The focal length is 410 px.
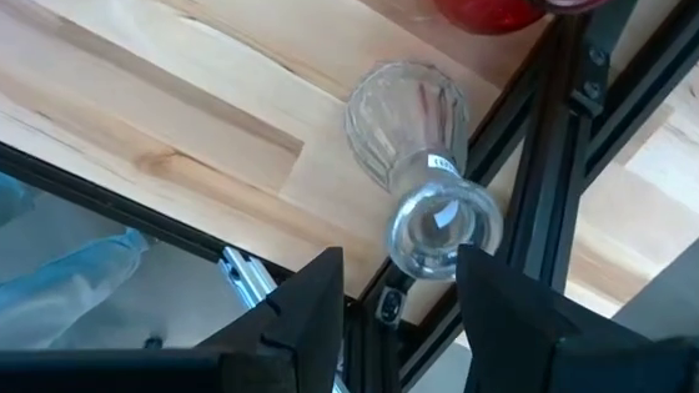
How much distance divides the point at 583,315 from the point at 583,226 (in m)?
0.246

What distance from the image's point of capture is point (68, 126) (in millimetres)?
258

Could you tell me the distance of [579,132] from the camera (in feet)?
0.577

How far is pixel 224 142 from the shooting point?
26.0 centimetres

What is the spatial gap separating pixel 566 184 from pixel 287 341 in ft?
0.495

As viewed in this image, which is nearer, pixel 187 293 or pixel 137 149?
pixel 137 149

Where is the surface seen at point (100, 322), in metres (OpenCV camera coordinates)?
(-0.885, 0.448, 1.469)

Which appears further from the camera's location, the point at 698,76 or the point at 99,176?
the point at 99,176

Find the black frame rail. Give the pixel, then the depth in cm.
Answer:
[543,206], 16.1 cm

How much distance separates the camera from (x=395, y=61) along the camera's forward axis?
0.234 m

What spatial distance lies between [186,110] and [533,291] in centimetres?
23.3

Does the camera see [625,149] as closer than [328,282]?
No

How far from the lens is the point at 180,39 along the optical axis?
0.233 m

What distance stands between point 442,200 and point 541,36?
6.45 inches

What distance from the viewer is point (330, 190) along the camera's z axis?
273 mm

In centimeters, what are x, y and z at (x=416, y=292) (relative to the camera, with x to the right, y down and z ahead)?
(5.0, 7.1, 29.9)

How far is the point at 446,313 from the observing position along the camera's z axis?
291mm

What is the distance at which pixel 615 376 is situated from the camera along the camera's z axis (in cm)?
4.7

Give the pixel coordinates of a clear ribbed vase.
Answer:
[421,167]
